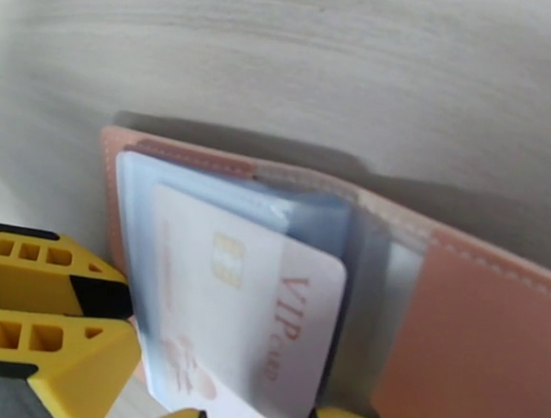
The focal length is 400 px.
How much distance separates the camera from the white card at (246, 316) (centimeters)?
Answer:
about 9.0 centimeters
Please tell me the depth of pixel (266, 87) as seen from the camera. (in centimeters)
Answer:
about 8.7 centimeters
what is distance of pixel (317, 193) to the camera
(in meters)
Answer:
about 0.083 meters
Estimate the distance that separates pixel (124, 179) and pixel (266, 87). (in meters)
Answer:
about 0.051 meters
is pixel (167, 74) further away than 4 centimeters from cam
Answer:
yes
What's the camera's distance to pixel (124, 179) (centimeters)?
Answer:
about 11.0 centimeters
